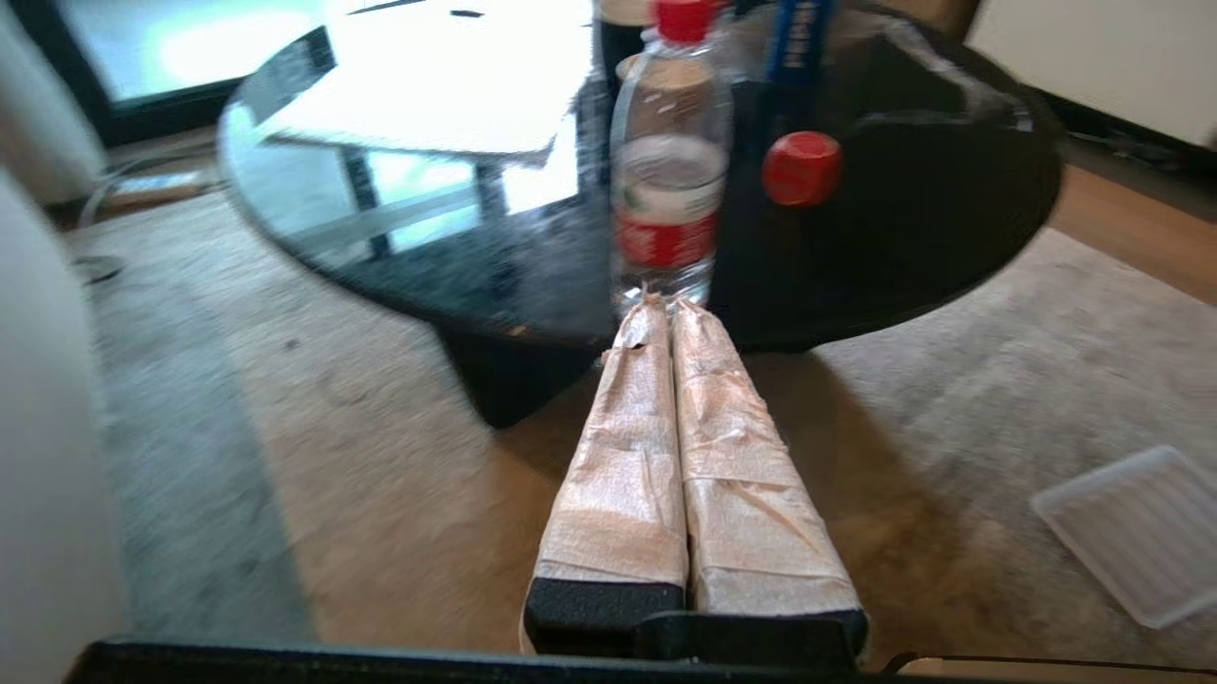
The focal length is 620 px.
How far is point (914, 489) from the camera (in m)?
0.86
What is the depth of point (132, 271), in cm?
118.3
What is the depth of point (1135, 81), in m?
1.39
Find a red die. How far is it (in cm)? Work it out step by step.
Pixel: (801, 169)
Endpoints: (763, 168), (840, 168)
Size in the image = 840 - 763 = 77 px
Actual size ≈ 6.7 cm
Distance = focal length · actual size / size in the image = 620 · 6.7 / 77 = 53.9 cm
